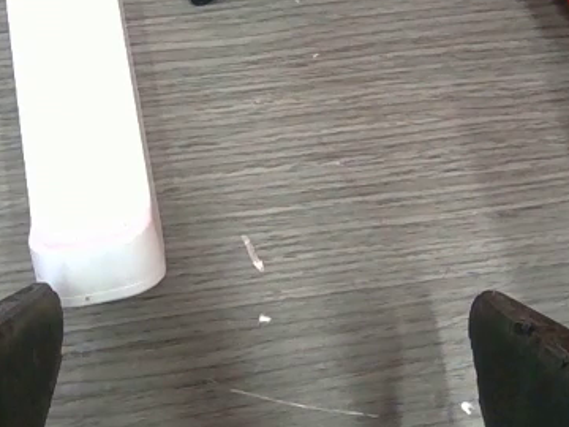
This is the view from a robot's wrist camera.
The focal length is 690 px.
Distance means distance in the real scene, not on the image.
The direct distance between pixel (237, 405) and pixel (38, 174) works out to 7.4 cm.
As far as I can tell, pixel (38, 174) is 16.3 cm from the camera.
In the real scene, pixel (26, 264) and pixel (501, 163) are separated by 13.3 cm, point to point.
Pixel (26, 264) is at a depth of 17.7 cm.
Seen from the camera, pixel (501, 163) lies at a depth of 19.5 cm.
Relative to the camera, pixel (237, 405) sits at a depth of 16.9 cm.
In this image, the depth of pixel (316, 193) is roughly 18.9 cm.
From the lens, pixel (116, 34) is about 18.0 cm away.
